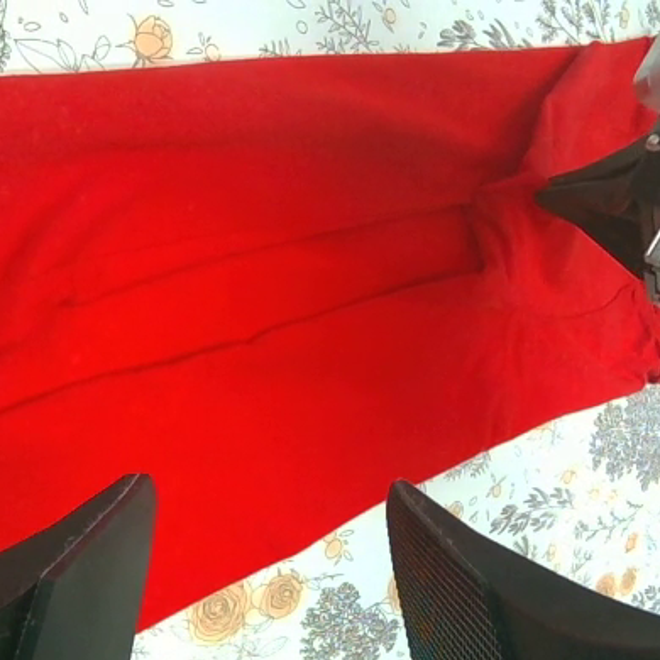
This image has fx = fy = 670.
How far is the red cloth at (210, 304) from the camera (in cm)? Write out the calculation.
Actual size ≈ 25.2 cm
Endpoints: (195, 66), (228, 583)
Size in pixels = sqrt((228 - 195)^2 + (583 - 66)^2) = 518 px
Distance = focal length * actual size / size in pixels = 670 * 25.2 / 518 = 32.6 cm
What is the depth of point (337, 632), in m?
0.409
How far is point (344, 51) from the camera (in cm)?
34.4
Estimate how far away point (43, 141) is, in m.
0.264
